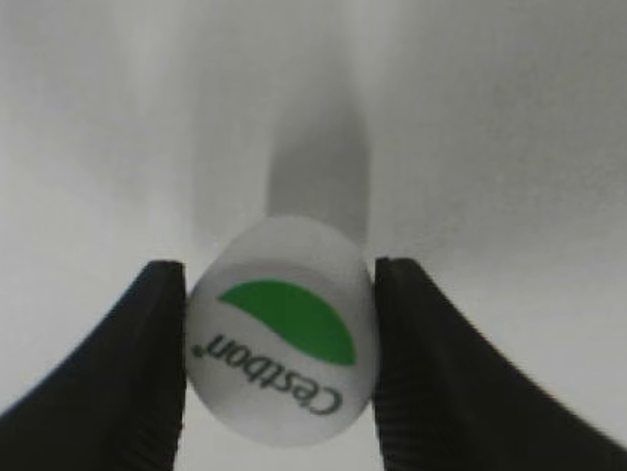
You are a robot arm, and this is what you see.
Prompt: Is the spot at (122, 371) nearer to the camera than the spot at (336, 262), or the other way round?
[a] the spot at (336, 262)
[b] the spot at (122, 371)
Response: b

Prompt: Is the cap at pixel (283, 348) nearer to the camera than the spot at (129, 380), or the other way round?
[a] the spot at (129, 380)
[b] the cap at pixel (283, 348)
Response: a

Prompt: Give me the direct distance from the cap at pixel (283, 348) to the matte white worktop at pixel (286, 5).
[a] 5.4 cm
[b] 9.6 cm
Response: a

Prompt: I'd like the distance from the camera to the spot at (41, 32).
[a] 18.1 cm
[b] 12.6 cm
[c] 25.9 cm
Response: b

